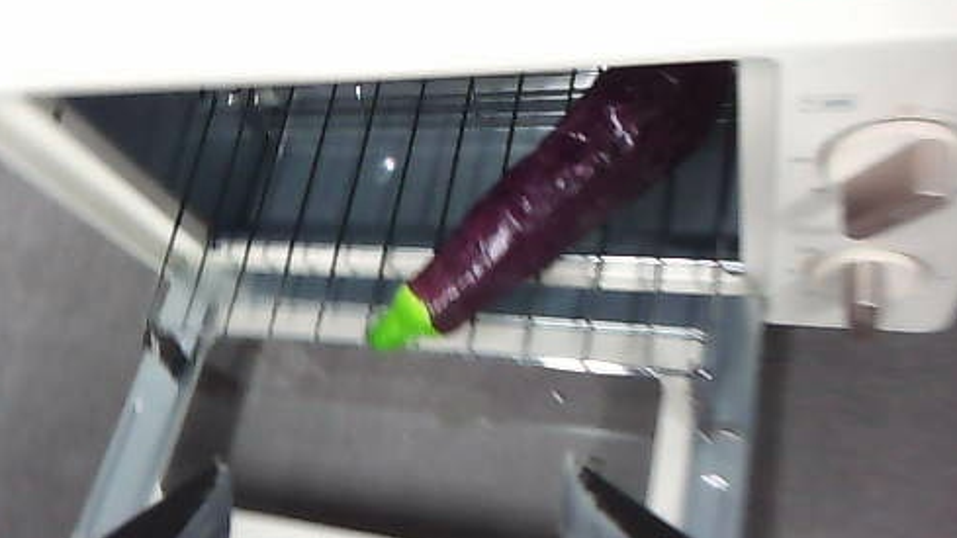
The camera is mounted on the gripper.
### Need the left-right offset of the eggplant at (560, 202) wrt the fingertips. In inches, please. Digits only. Count right as positive.
+2.3

### If the end effector travels 4.2 in straight along where it's pointed, does it stop short of the eggplant at (560, 202)? (Y/N)
Y

